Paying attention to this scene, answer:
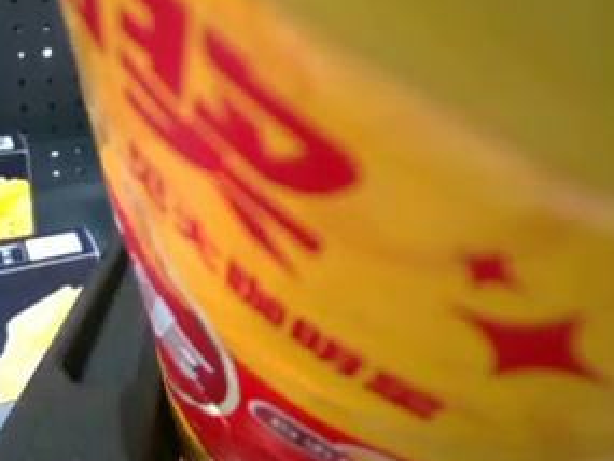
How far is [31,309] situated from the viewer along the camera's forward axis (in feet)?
1.476

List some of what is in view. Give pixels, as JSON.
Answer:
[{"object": "curved yellow-and-red pack", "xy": [509, 130]}]

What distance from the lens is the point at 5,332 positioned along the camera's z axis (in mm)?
448

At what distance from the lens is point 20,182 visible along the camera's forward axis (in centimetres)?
55.6

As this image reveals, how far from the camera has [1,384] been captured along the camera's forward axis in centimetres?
46.9
